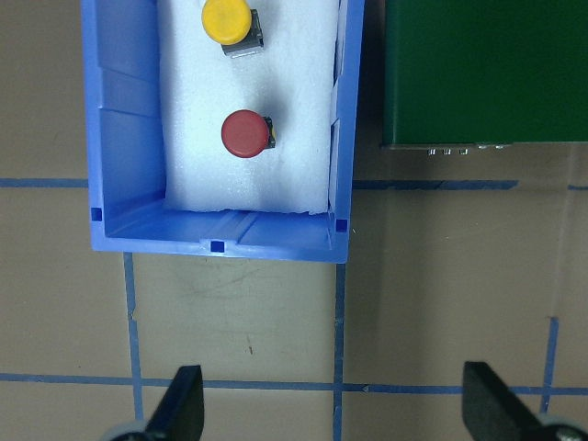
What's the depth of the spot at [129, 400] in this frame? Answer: approximately 515 millimeters
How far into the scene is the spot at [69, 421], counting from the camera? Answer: approximately 524 millimeters
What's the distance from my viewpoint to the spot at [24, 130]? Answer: approximately 458 millimeters
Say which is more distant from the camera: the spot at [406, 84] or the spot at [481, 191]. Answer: the spot at [481, 191]
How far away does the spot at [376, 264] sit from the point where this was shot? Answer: approximately 470 millimeters
